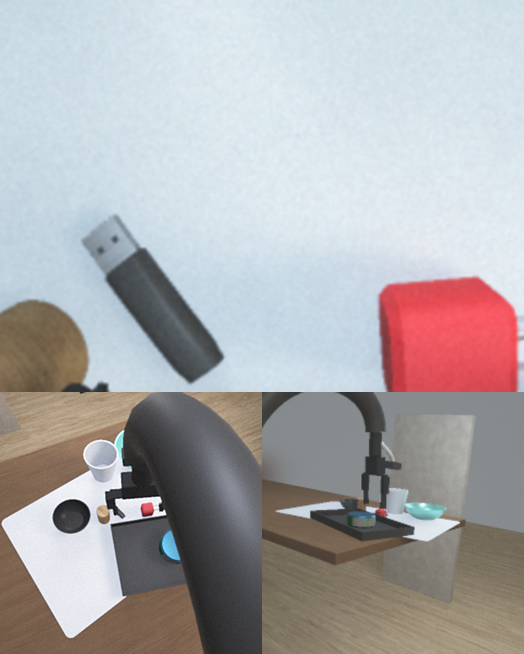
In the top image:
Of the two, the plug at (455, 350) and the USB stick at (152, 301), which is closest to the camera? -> plug
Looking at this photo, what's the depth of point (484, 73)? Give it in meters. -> 0.161
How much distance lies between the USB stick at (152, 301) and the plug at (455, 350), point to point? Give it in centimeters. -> 8.0
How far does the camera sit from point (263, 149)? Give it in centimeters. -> 16.8
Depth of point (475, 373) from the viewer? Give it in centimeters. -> 13.0
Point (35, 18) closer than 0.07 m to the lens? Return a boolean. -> false
